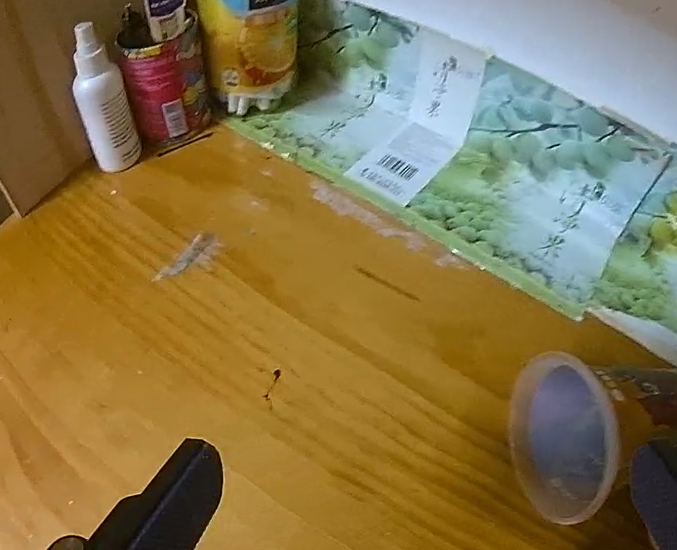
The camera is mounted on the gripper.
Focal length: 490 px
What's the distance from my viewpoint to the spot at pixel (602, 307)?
316 mm
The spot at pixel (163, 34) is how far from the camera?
320 mm
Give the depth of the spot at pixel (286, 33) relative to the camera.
374 mm
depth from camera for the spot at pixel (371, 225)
357 mm
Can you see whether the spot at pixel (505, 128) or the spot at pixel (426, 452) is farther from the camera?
the spot at pixel (505, 128)
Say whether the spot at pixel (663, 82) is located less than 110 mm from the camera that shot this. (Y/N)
N
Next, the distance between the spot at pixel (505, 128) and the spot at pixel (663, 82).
139 mm
